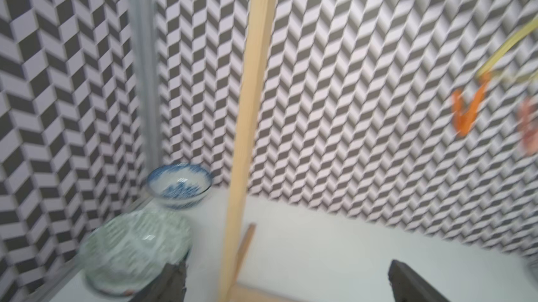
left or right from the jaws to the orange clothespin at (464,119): Right
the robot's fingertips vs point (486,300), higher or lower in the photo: Higher
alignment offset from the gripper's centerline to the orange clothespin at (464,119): 13.0 inches right, then 1.5 inches down
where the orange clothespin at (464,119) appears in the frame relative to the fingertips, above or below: Above
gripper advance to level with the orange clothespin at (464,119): 11.5 inches
